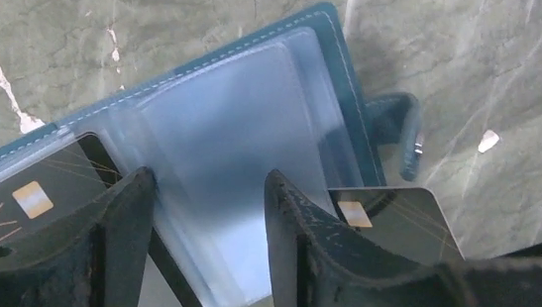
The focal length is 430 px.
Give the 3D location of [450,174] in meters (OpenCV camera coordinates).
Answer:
(0.077, 0.009, 0.194)

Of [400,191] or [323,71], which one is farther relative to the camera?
[323,71]

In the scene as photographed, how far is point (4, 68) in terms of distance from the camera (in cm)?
12.2

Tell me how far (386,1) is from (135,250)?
0.12 metres

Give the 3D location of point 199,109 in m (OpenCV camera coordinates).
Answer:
(-0.024, -0.015, 0.143)

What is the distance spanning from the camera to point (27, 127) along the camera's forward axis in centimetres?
13.1

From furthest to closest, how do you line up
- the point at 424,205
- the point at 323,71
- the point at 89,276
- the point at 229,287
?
the point at 229,287 > the point at 323,71 > the point at 424,205 > the point at 89,276

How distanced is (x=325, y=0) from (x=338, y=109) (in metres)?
0.04

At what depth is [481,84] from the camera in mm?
180

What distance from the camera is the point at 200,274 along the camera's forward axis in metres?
0.17

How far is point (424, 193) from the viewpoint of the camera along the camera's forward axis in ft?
0.40

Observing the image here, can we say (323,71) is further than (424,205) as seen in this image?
Yes

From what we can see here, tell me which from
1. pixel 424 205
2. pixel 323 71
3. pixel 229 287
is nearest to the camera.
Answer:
pixel 424 205

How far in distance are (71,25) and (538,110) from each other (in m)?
0.19

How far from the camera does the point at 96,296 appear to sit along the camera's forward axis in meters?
0.08

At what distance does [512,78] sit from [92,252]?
17.6 cm

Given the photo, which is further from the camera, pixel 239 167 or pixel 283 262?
pixel 239 167

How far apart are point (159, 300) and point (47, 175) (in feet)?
0.21

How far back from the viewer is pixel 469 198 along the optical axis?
0.20 m

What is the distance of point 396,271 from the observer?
0.07 metres

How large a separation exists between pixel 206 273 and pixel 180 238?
0.02 m

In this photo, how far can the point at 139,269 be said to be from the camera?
0.12 metres

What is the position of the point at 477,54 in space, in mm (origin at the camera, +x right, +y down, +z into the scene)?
(80, -39, 174)
